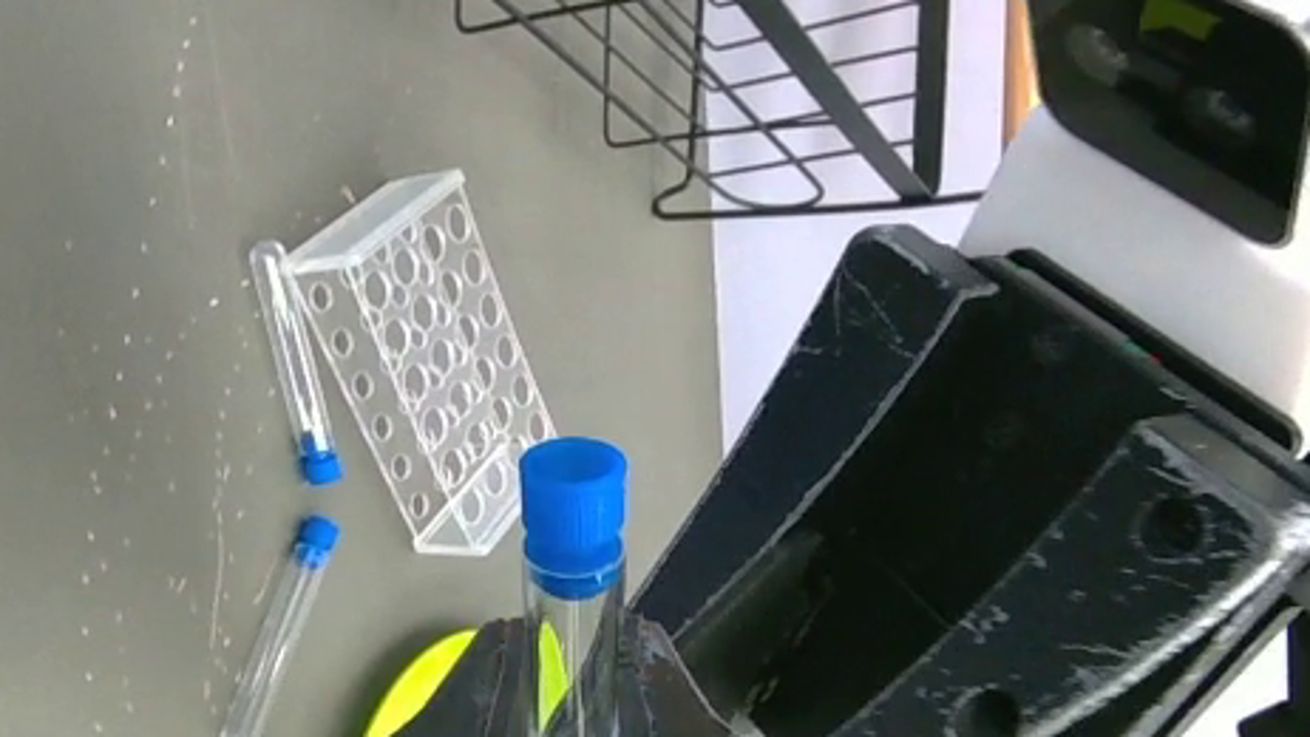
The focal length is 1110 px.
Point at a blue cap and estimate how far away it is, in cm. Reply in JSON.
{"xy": [571, 477], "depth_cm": 12.6}
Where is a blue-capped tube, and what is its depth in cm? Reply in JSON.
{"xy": [287, 610], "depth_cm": 40.1}
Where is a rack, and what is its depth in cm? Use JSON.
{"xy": [792, 35], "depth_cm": 39.8}
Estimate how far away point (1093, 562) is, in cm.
13.7
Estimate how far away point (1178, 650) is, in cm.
13.1
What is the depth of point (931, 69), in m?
0.572
